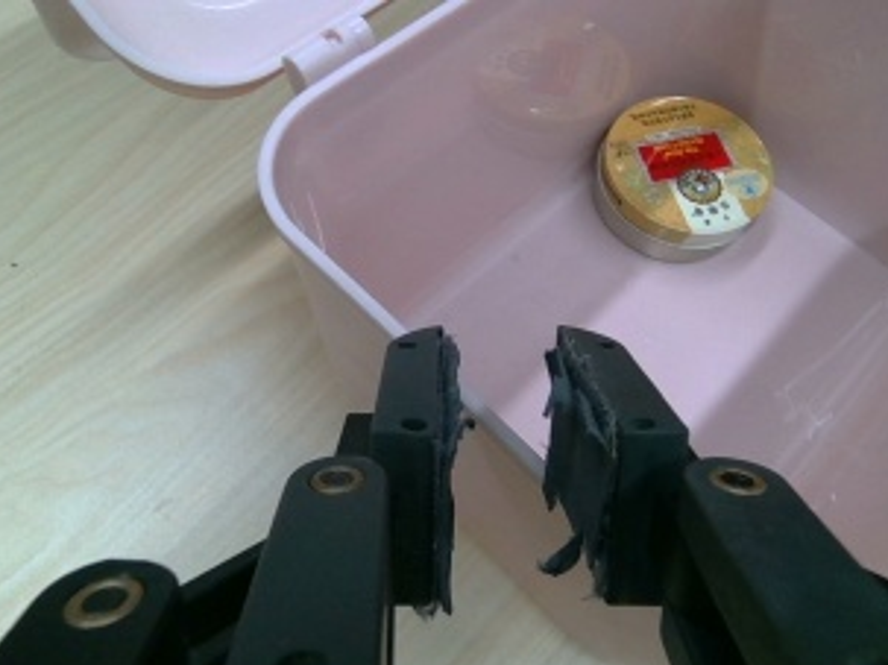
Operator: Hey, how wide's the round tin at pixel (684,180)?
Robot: 2.7 inches
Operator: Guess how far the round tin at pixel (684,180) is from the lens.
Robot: 9.9 inches
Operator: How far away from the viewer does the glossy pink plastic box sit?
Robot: 9.9 inches
